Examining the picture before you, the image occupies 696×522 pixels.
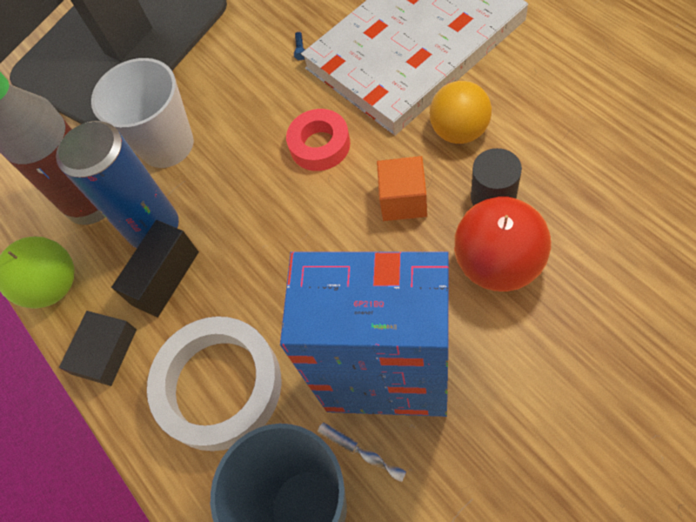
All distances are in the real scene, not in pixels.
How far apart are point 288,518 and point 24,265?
0.306m

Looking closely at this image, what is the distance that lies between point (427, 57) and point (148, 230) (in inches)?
12.46

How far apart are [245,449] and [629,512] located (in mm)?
278

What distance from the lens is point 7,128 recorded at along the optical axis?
0.519 m

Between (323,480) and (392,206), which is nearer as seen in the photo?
(323,480)

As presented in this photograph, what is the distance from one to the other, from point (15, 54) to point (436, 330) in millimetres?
648

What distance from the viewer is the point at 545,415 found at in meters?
0.507

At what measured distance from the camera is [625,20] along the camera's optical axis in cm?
66.5

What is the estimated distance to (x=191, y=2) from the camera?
745mm

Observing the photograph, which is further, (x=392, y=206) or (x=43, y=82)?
(x=43, y=82)

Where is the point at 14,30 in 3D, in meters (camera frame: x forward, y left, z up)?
(0.625, 0.318, 0.219)

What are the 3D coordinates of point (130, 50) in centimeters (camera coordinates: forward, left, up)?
(72.2, 24.0, 23.1)

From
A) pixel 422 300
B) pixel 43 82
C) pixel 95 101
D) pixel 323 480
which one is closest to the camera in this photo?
pixel 422 300

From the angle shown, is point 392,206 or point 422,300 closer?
point 422,300

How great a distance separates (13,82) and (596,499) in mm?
710

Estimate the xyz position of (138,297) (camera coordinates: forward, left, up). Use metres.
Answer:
(0.549, 0.175, -0.031)

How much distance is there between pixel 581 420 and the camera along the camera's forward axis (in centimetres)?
50.2

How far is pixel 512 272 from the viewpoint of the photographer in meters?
0.505

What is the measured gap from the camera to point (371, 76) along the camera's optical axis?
64.8 centimetres

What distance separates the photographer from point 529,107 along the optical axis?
63.4 centimetres

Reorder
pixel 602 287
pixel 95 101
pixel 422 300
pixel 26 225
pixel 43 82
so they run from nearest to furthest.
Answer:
pixel 422 300 → pixel 602 287 → pixel 95 101 → pixel 26 225 → pixel 43 82

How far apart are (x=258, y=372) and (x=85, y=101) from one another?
375 millimetres

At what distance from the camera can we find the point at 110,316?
1.950ft
